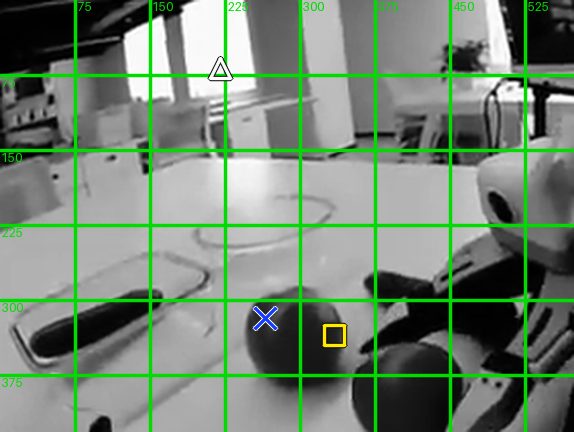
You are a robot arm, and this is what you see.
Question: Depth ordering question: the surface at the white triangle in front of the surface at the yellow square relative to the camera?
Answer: No

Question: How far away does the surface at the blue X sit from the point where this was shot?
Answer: 0.304 m

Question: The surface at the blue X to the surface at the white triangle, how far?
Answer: 6.011 m

